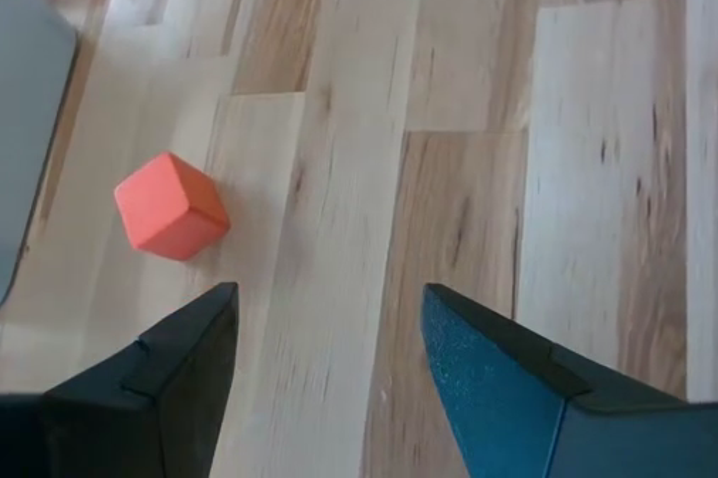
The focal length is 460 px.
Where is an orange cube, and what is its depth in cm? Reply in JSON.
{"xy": [168, 199], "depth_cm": 17.6}
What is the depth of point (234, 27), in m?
0.227
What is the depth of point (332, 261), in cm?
17.8
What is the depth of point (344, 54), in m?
0.200
